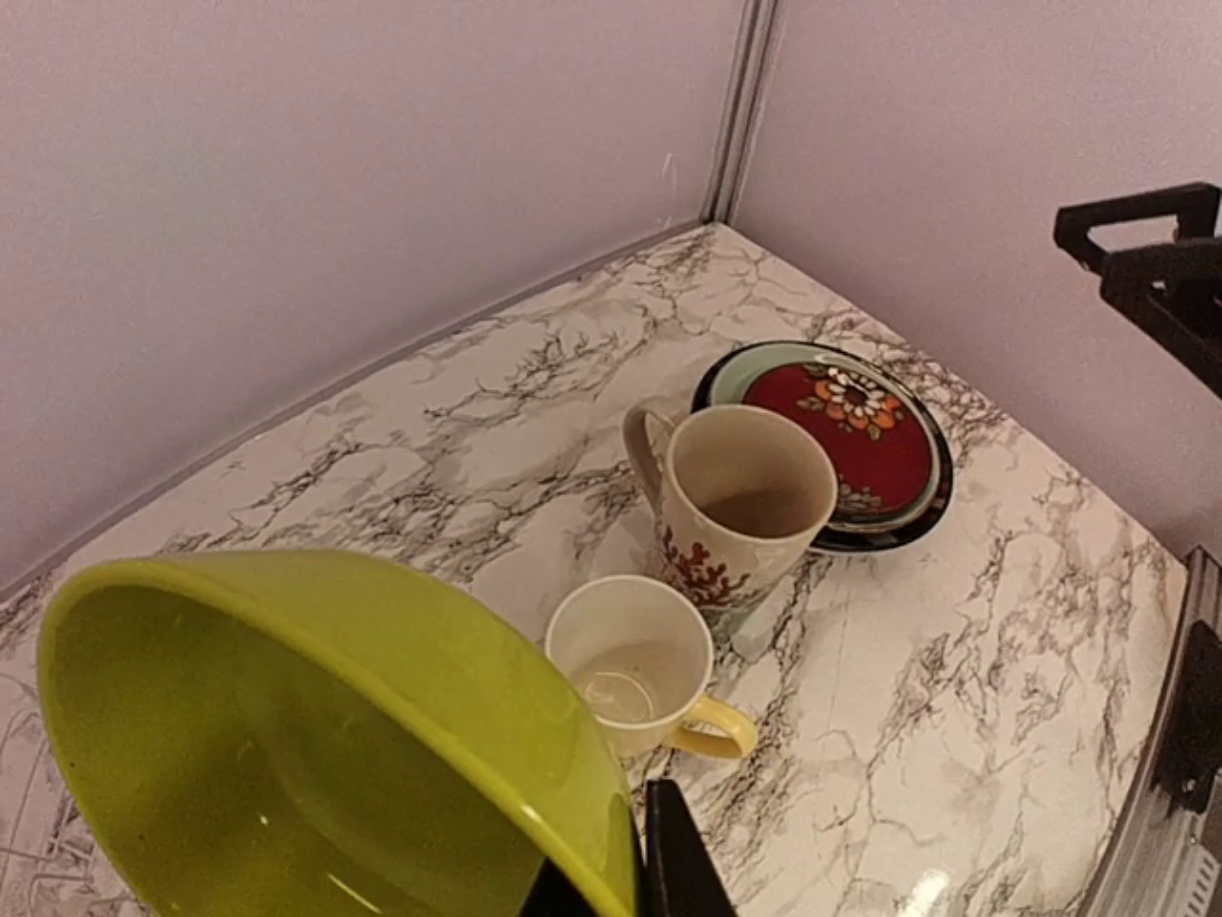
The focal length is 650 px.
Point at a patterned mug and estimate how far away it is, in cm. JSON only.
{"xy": [739, 491], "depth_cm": 40.1}
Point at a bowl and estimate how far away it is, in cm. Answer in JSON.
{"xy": [302, 734], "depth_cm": 12.3}
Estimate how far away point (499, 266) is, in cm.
60.6
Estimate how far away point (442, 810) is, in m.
0.118
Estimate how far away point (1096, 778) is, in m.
0.359
